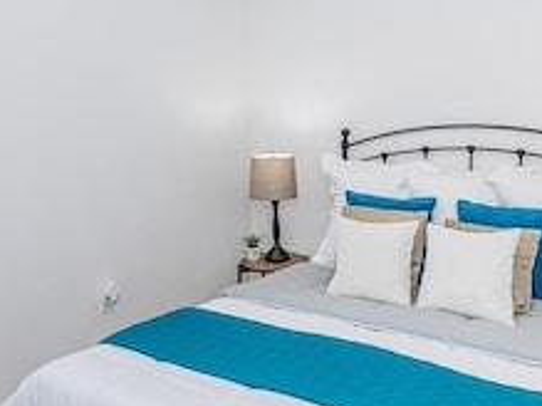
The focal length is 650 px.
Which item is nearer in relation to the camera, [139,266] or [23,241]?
[23,241]

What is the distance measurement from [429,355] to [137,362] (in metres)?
0.96

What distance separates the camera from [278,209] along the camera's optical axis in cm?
410

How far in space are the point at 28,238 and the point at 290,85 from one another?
6.02 feet

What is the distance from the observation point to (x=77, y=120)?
3178mm

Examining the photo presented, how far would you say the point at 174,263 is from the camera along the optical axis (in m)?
3.80

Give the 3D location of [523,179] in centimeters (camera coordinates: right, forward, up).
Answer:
(113, 291, 11)

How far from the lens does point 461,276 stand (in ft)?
8.33

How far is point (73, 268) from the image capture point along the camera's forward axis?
3.24 meters

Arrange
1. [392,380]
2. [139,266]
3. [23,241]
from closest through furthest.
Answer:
[392,380]
[23,241]
[139,266]

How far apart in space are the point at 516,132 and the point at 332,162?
942 mm

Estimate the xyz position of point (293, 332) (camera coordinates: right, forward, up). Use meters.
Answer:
(0.08, 2.33, -0.45)

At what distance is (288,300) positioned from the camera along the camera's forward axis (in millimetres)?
2710

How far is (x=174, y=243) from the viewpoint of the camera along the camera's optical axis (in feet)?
12.4

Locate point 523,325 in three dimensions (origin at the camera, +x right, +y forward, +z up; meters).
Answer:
(0.93, 2.43, -0.44)

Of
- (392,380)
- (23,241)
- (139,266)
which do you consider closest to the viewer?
(392,380)

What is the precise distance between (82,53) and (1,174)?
72cm

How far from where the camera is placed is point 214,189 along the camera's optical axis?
4.04 meters

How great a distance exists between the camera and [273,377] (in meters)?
1.99

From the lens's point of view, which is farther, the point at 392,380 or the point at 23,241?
the point at 23,241

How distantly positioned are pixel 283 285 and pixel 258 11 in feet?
6.59

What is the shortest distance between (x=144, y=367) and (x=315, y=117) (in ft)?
7.33
